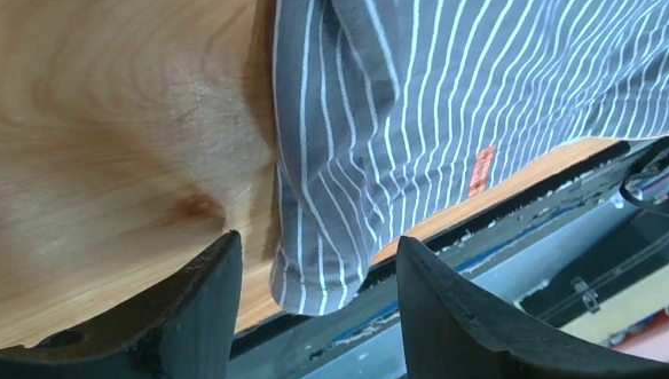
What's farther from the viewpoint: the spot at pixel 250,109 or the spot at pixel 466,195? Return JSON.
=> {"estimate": "spot at pixel 466,195"}
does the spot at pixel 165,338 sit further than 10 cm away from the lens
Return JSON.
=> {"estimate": false}
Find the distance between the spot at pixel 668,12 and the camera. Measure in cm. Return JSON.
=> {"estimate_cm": 19.0}
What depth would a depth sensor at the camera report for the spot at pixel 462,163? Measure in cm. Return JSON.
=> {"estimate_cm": 19.6}
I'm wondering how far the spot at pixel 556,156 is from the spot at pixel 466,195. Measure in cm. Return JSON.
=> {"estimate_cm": 10.5}
